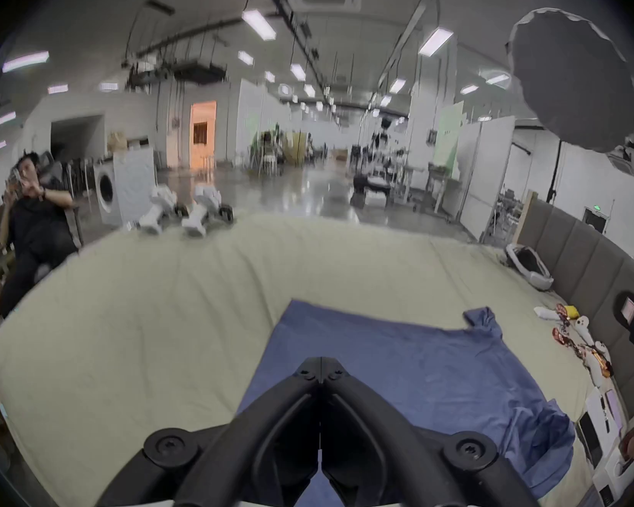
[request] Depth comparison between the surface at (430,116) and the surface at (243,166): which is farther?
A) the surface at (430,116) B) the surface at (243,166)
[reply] B) the surface at (243,166)
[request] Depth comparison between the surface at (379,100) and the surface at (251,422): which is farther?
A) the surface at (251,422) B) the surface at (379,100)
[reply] B) the surface at (379,100)
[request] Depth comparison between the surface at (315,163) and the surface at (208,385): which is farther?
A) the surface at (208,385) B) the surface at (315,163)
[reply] B) the surface at (315,163)
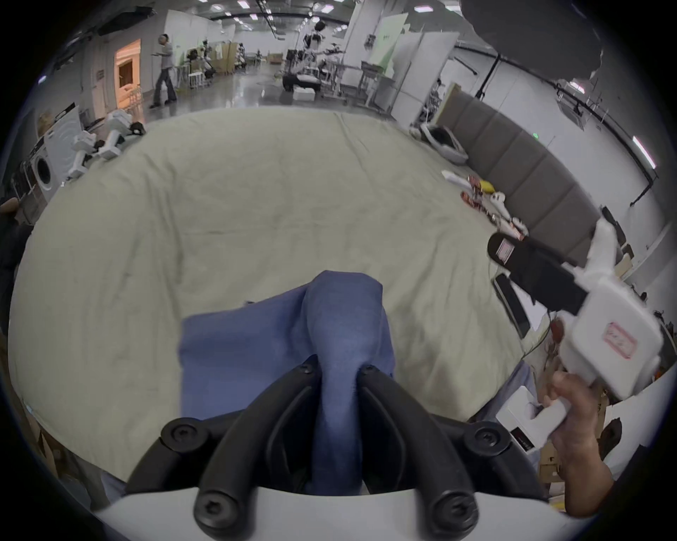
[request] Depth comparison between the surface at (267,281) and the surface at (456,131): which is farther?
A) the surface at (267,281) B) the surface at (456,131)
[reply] B) the surface at (456,131)
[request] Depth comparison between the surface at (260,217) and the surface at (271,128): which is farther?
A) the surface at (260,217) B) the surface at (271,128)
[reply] B) the surface at (271,128)
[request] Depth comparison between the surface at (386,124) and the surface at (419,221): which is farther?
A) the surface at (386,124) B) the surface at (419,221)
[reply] A) the surface at (386,124)
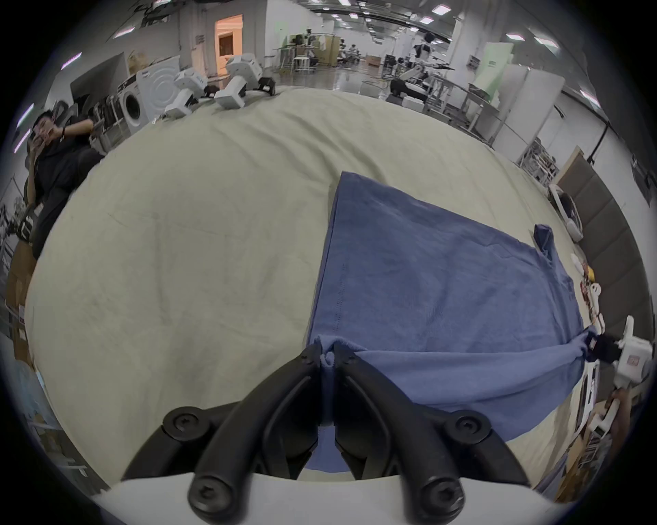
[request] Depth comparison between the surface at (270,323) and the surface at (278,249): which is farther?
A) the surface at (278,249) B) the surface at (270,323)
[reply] A) the surface at (278,249)
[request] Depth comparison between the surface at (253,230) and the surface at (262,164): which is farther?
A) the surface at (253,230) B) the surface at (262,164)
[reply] B) the surface at (262,164)
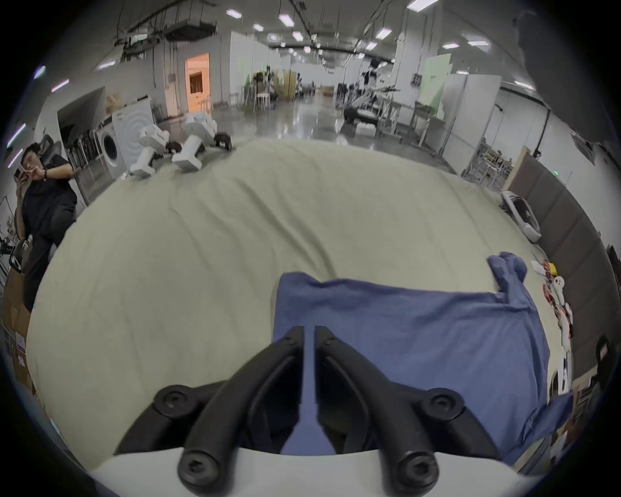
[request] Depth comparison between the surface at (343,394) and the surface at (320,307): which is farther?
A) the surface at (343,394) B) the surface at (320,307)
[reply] B) the surface at (320,307)
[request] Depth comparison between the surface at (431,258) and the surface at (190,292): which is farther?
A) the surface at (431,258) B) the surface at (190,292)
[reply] A) the surface at (431,258)
